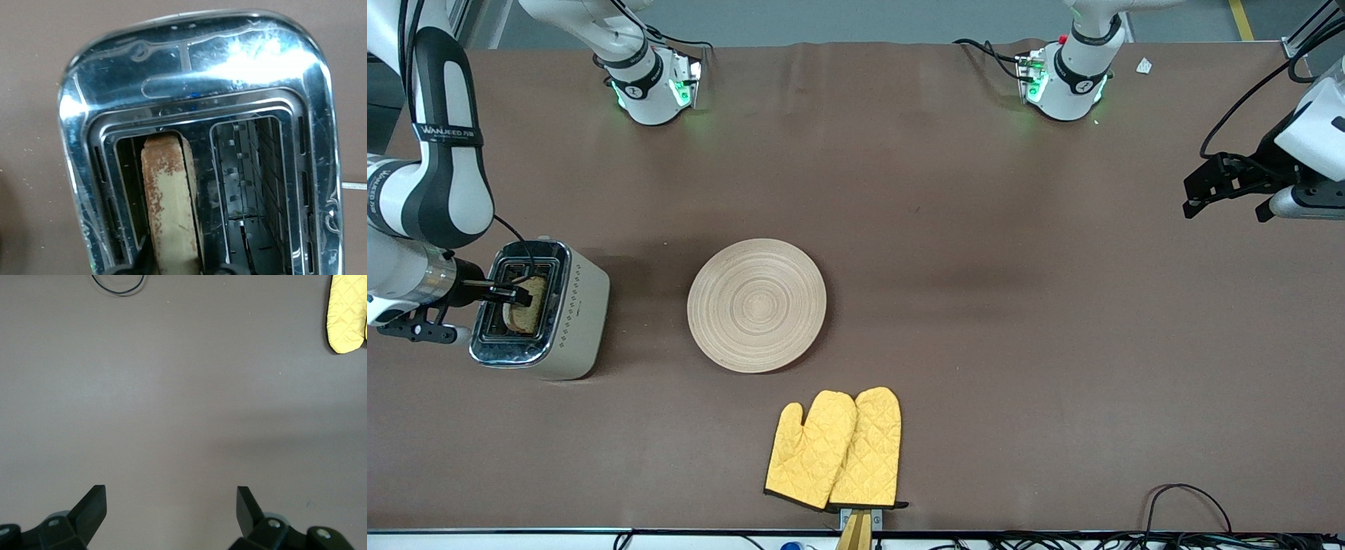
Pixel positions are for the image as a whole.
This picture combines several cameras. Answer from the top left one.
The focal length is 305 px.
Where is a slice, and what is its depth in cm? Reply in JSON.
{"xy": [173, 218], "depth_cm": 14.3}
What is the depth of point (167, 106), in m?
0.154
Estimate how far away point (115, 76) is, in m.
0.152
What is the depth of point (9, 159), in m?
0.353
